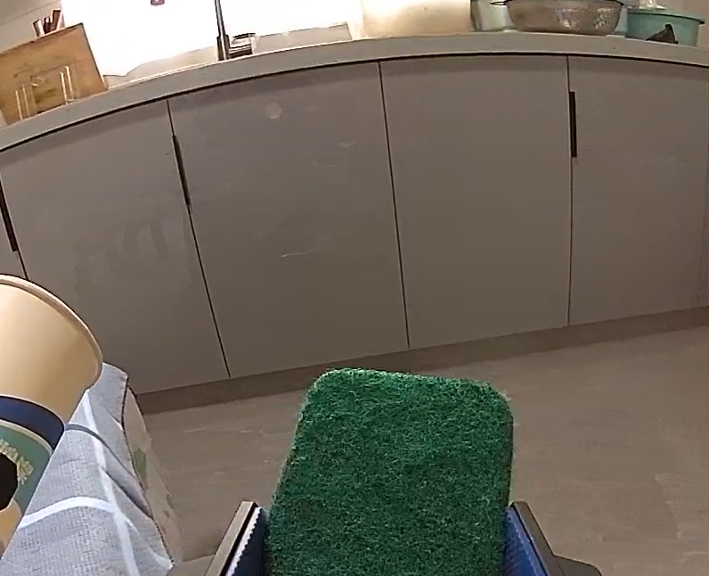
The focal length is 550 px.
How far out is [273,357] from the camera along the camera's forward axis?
1260 mm

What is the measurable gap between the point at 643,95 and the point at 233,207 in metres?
0.947

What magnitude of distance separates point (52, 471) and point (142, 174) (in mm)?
854

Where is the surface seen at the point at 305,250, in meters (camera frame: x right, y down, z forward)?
(-0.103, -0.080, 1.175)

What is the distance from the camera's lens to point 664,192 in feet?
3.876

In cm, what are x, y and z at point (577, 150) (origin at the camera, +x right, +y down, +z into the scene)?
(48.7, -32.1, 113.4)

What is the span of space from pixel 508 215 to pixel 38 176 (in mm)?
1032

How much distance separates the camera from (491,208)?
3.844 feet

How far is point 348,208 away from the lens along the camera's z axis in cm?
114.8

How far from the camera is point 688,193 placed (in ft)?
3.892

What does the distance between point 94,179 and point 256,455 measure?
2.244 feet

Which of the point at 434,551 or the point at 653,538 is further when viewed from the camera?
the point at 653,538

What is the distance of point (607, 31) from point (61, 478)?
1.337m

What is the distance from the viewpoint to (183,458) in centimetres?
113.2

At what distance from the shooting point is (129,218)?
1109 millimetres

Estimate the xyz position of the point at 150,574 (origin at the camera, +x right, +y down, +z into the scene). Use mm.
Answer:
(-128, 169, 287)

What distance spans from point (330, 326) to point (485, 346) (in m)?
0.377

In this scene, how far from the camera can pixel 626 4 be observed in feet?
3.496

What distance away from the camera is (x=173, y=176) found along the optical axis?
1087mm

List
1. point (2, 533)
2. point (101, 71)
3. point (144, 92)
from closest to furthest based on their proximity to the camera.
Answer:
1. point (2, 533)
2. point (144, 92)
3. point (101, 71)

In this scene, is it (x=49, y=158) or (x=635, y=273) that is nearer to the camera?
(x=49, y=158)

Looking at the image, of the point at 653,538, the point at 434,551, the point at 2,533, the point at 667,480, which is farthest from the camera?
the point at 667,480
